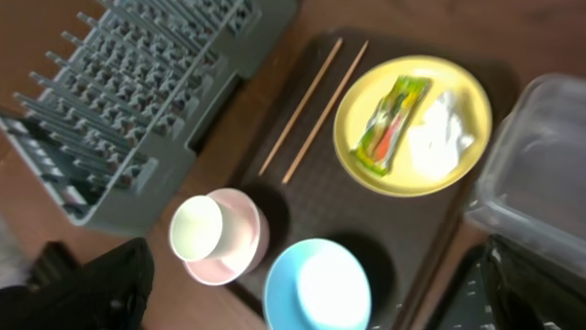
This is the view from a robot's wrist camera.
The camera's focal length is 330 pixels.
From the camera's view, a person staring at the white cup hears 'look at the snack wrapper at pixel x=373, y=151'. Which way do they turn, left or right?
right
If image x increased to the left instead, would the x of the snack wrapper minus the x of the white cup be positive or negative?
negative
Pulling the plate at pixel x=403, y=182 to centre it in the picture: is the trailing edge its left or right side?
right
